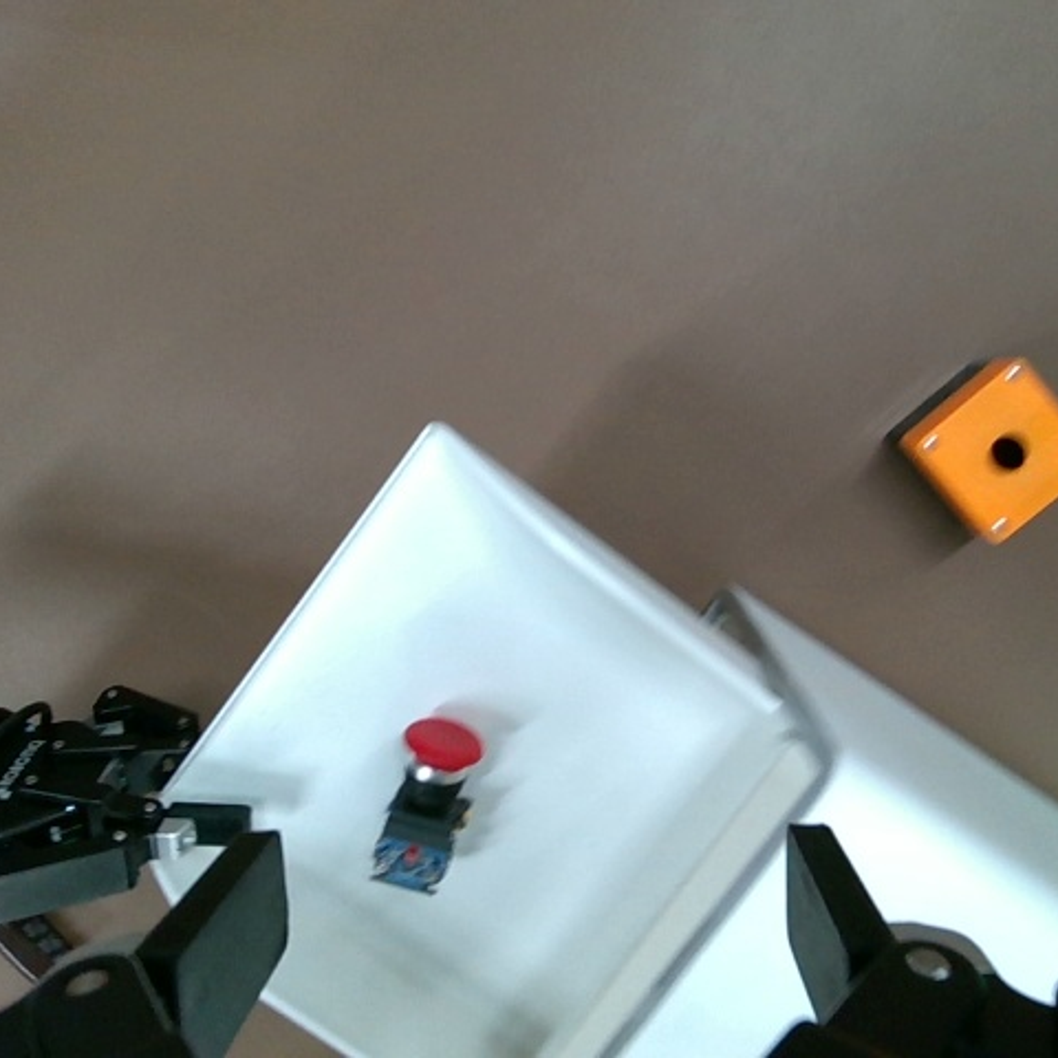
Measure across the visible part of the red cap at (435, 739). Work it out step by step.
Physical span ≈ 3.6 cm
Edges: (411, 728), (478, 761)
Apparent span = √((478 - 411)² + (761 - 728)²) = 75 px
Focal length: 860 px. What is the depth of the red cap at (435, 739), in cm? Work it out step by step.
Distance = focal length × physical span / apparent span = 860 × 3.6 / 75 = 41.3 cm
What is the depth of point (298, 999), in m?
0.375
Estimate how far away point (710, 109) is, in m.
0.509
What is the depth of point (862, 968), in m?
0.111
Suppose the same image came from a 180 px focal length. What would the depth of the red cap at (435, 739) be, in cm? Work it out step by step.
Distance = focal length × physical span / apparent span = 180 × 3.6 / 75 = 8.6 cm
